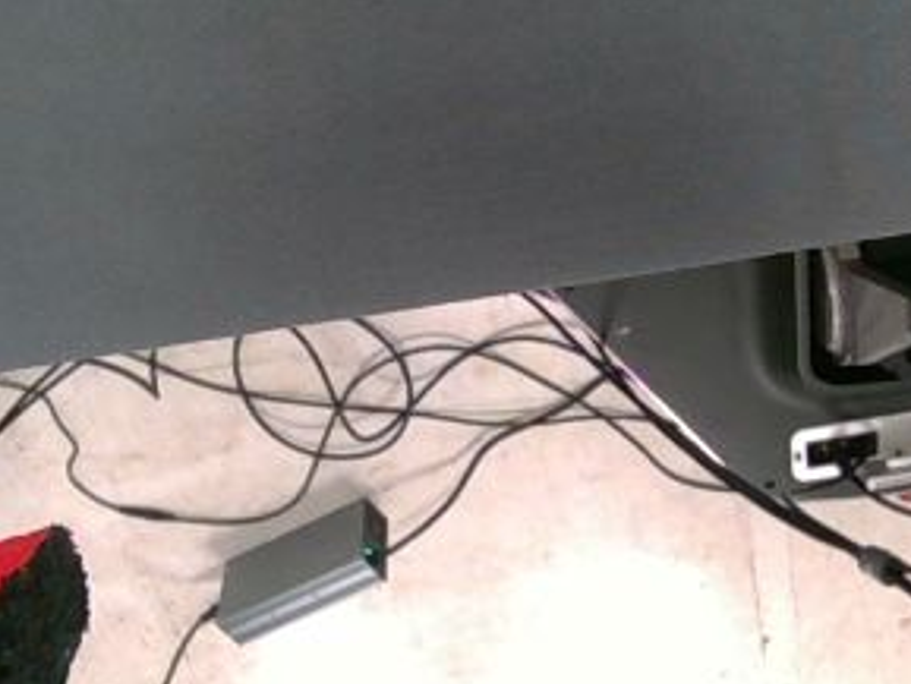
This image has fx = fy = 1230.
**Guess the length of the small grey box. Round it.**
0.2 m

